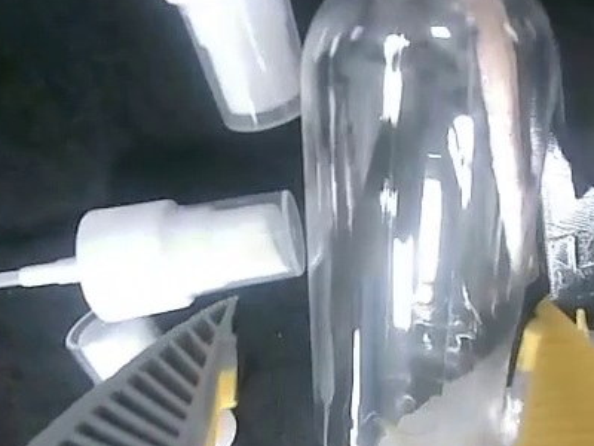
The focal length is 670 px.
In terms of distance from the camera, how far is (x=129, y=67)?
0.141 meters

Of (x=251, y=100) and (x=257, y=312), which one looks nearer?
(x=251, y=100)

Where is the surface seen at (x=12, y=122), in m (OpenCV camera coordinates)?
(-0.061, -0.022, 0.148)

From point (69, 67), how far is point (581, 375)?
0.115m

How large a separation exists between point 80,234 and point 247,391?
66mm

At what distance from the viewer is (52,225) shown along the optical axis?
159 mm

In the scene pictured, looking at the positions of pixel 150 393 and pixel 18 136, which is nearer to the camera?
pixel 150 393

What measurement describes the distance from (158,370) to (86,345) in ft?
0.201

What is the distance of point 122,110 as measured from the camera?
14.5cm

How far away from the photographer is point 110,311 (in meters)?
0.140

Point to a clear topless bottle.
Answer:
(431,170)

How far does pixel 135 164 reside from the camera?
0.151 m

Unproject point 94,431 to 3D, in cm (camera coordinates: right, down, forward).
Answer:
(-2.8, 2.8, 9.3)

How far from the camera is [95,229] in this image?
0.138 meters

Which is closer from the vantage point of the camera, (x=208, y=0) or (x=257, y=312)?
(x=208, y=0)

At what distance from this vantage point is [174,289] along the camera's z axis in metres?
0.138

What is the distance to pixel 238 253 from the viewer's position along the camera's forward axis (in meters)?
0.137

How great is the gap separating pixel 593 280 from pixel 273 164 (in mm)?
83
